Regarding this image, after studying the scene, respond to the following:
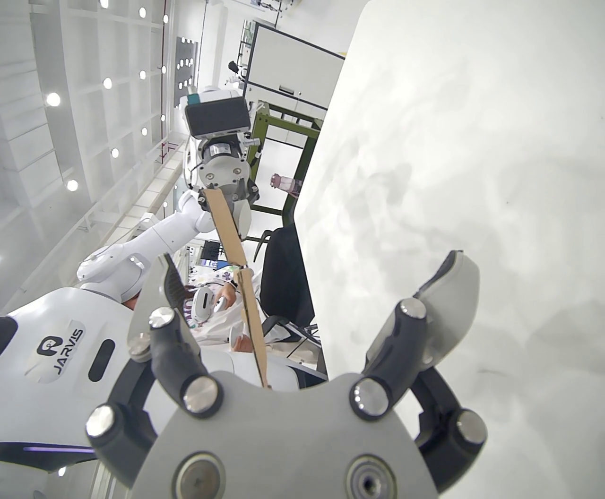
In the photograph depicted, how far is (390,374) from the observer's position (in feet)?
0.204

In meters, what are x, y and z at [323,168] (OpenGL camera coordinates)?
(0.066, 0.177, -0.592)

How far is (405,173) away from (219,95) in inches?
10.00

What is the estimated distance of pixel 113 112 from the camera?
15.302ft

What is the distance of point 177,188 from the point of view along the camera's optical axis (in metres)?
6.182

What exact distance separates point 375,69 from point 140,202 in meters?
6.826

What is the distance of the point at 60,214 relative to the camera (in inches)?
157.29

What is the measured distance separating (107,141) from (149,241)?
597.4 centimetres

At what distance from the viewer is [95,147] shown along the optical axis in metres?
4.429

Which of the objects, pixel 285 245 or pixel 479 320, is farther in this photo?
pixel 285 245

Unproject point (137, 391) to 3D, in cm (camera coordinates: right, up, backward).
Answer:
(-4.9, -4.7, -6.4)

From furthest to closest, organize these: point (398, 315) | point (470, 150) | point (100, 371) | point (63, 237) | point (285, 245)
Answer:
1. point (63, 237)
2. point (285, 245)
3. point (100, 371)
4. point (470, 150)
5. point (398, 315)

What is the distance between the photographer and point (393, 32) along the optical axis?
358mm

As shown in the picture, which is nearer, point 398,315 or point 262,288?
point 398,315

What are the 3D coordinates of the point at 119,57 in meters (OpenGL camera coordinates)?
(-3.776, 3.786, -4.411)

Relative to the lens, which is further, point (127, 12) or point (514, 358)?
point (127, 12)

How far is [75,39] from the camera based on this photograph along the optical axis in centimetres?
344.0

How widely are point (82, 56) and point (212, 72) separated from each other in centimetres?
284.6

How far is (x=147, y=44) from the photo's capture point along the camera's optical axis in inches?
200.10

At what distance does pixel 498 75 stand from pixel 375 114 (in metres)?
0.212

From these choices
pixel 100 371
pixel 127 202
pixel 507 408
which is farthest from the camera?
pixel 127 202

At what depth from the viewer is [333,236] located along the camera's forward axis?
490 mm

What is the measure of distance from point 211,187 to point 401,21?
0.404 metres
